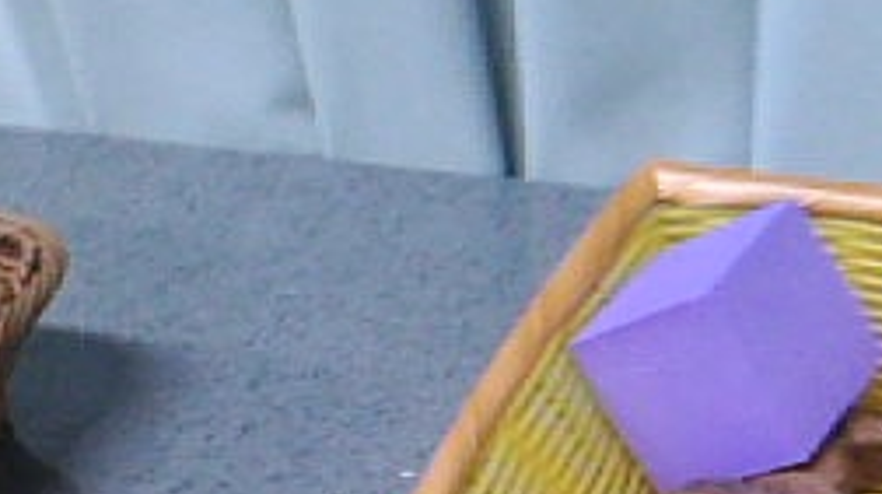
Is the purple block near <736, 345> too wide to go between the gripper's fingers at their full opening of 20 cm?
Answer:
nope
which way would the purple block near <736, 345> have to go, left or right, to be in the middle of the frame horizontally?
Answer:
left
